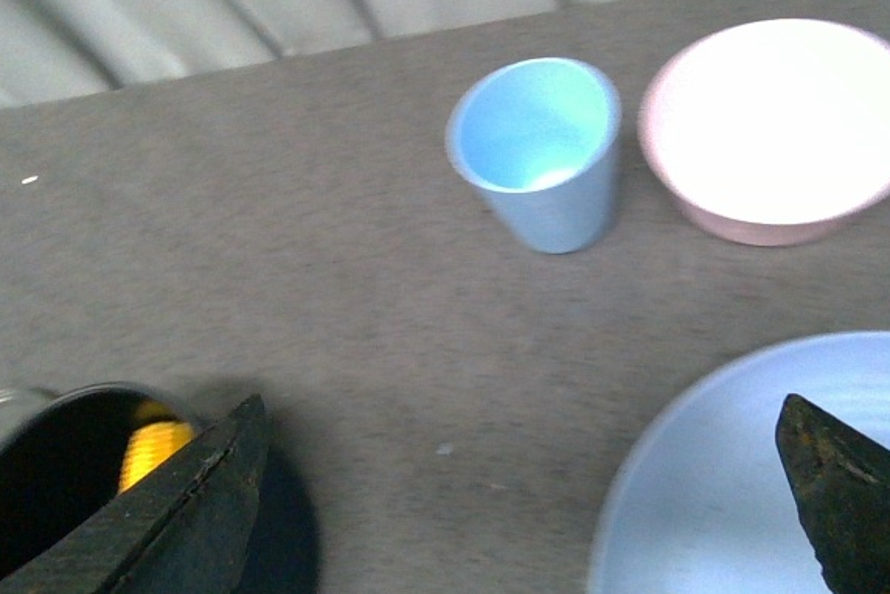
**Question:** how to center the jaws on the plate located at x=702, y=552? left or right, up or down, how much
(Unit: meters) Return JSON. Positive means right and up.
**Answer:** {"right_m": 0.093, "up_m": -0.156}

**Question:** How far forward along the gripper's pointing direction does the plate located at x=702, y=552 sit relative to the gripper's fingertips? (Unit: meters) Return JSON.
**Answer:** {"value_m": 0.085}

